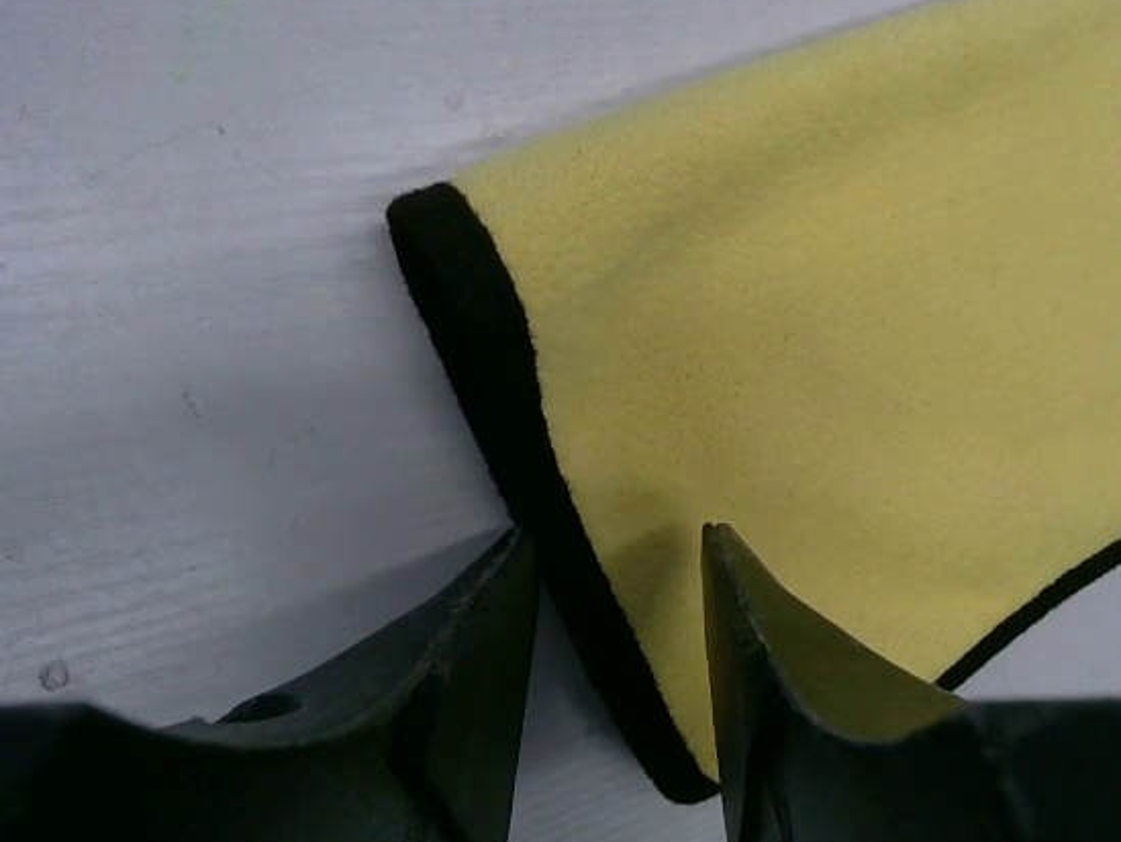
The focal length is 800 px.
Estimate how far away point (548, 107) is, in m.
0.15
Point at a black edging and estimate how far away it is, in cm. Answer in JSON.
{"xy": [460, 285], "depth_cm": 13.4}
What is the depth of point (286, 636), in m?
0.14
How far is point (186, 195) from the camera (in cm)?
12.5
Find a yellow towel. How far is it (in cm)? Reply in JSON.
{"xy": [923, 297], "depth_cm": 18.7}
